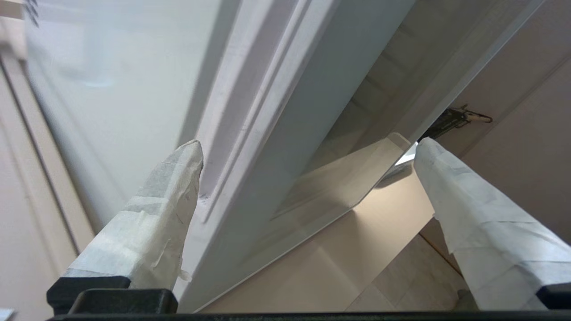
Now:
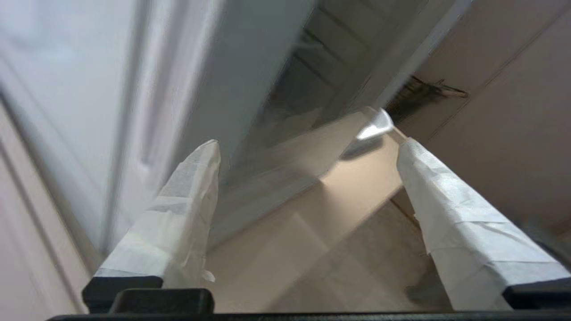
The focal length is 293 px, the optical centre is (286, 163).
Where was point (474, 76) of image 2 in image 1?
[499, 101]
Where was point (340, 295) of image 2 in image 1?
out of view
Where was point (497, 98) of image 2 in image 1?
[525, 123]
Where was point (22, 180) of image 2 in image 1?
[63, 208]
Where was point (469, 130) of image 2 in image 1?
[496, 156]
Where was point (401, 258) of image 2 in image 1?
[426, 290]
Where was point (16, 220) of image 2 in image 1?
[56, 249]
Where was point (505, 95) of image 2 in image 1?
[534, 120]
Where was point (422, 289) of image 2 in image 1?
out of view
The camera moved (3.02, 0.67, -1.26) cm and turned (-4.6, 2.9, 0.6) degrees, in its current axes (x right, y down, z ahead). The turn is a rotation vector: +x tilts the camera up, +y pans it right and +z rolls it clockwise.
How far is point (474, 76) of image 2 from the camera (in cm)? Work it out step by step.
Same point in image 1: (499, 101)
Lens distortion: small
Corrected for the turn = (499, 101) rotated by (4.6, -2.9, -0.6) degrees = (480, 76)
Disparity in x = 480 − 474 = 6 px, too small to triangulate
Depth ≈ 163.6 cm
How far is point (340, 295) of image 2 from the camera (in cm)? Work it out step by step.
Same point in image 1: out of view, so can't triangulate
Depth ≈ 149.7 cm
